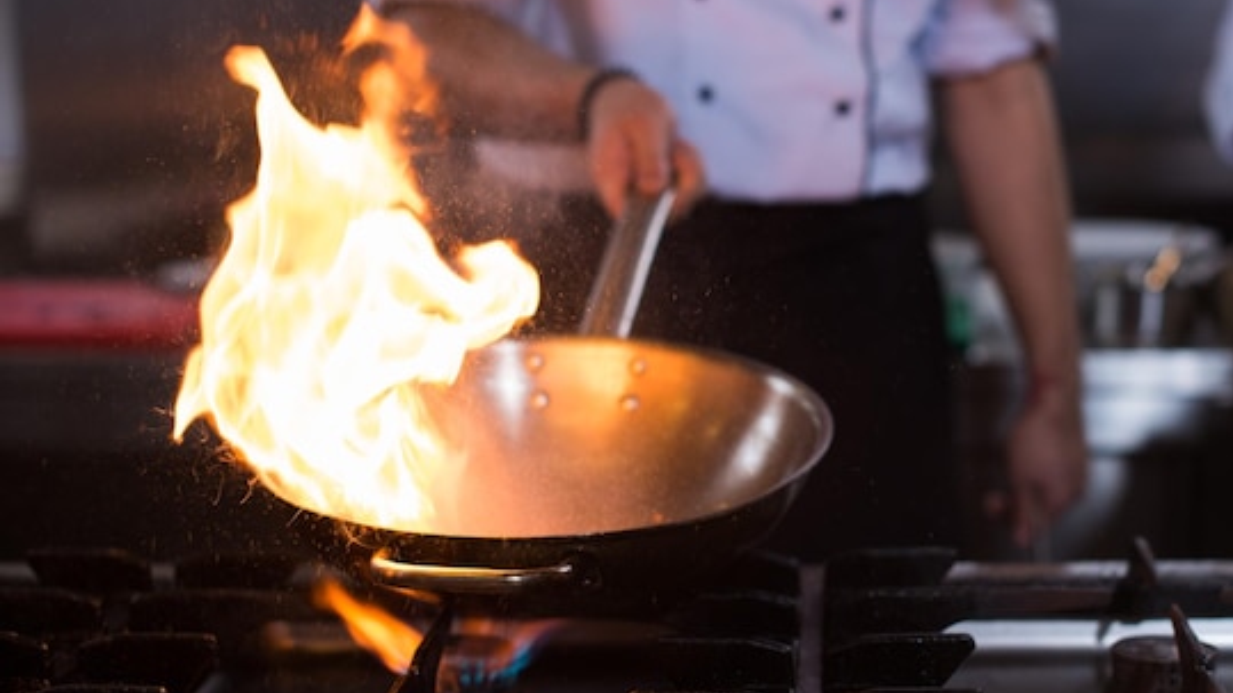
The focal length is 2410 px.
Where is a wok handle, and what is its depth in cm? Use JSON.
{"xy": [467, 577], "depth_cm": 145.6}
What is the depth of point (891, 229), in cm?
215.3
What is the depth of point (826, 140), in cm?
210.0
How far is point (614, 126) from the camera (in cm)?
181.7
